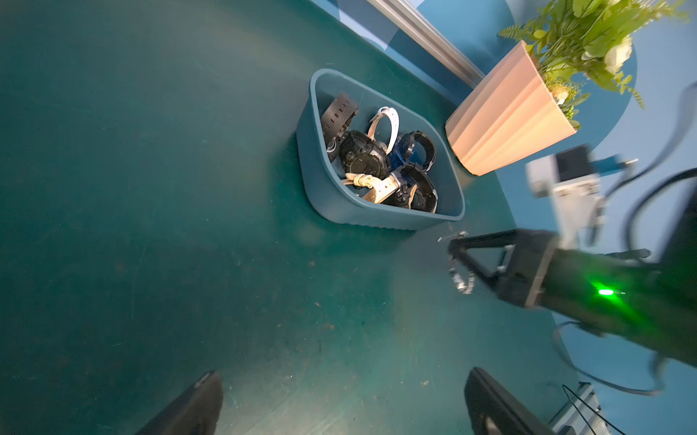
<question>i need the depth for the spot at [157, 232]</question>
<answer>18.1 cm, roughly.</answer>
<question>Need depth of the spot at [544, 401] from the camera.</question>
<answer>About 41.2 cm.</answer>
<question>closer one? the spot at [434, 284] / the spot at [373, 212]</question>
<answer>The spot at [373, 212], I think.</answer>
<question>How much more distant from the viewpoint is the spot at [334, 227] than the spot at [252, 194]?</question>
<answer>The spot at [334, 227] is farther by 4.4 cm.</answer>
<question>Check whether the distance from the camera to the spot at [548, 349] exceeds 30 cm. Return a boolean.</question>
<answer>true</answer>
